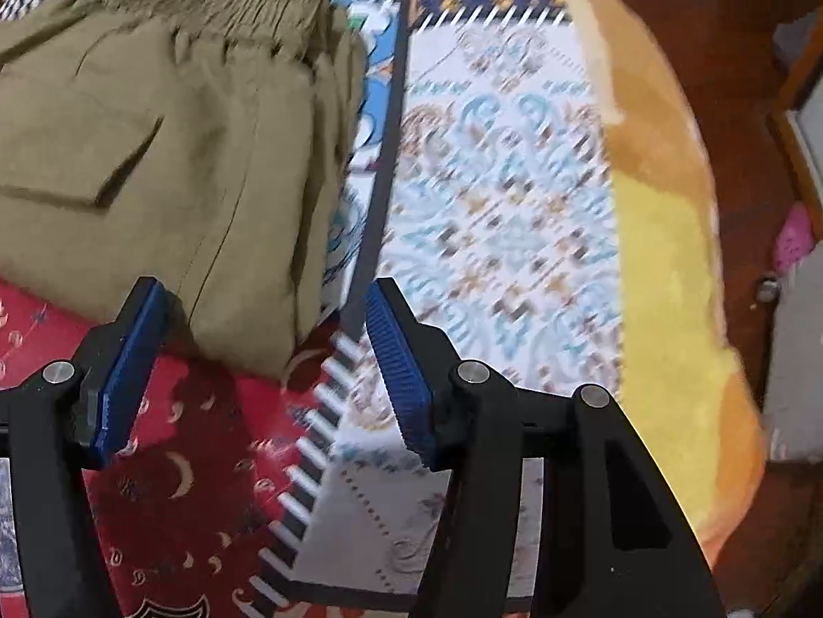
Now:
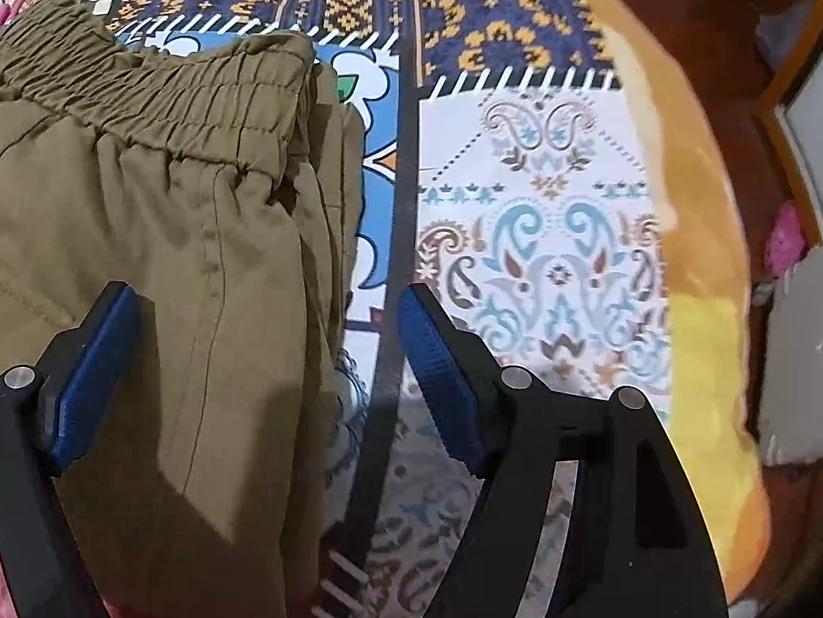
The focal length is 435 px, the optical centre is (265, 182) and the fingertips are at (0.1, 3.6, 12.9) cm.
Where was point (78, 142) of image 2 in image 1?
[161, 33]
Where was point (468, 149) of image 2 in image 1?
[445, 60]
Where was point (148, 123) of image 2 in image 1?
[214, 24]
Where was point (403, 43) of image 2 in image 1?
out of view
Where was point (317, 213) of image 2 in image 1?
[329, 80]
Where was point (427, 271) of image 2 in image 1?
[411, 138]
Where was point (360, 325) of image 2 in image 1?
[359, 171]
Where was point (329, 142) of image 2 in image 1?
[341, 50]
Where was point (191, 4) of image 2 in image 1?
out of view
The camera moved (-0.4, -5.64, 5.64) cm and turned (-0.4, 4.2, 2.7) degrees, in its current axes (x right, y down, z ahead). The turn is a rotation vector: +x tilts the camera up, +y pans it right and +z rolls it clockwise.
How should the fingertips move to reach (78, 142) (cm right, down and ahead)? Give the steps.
Same point in image 1: (161, 33)
Lens distortion: too large to triangulate
Depth by eye ≈ 13.9 cm
Right of the camera ≈ -6.4 cm
Down from the camera ≈ -1.4 cm
Offset = (right, down, depth) − fingertips = (-6.4, -1.4, 13.9) − (0.1, 3.6, 12.9) = (-6.5, -5.0, 1.0) cm
Between the fingers? no
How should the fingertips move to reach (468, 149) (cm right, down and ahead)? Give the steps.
Same point in image 1: (445, 60)
Lens distortion: too large to triangulate
Depth by eye ≈ 15.7 cm
Right of the camera ≈ 8.0 cm
Down from the camera ≈ -1.3 cm
Offset = (right, down, depth) − fingertips = (8.0, -1.3, 15.7) − (0.1, 3.6, 12.9) = (7.9, -4.9, 2.8) cm
Between the fingers? no
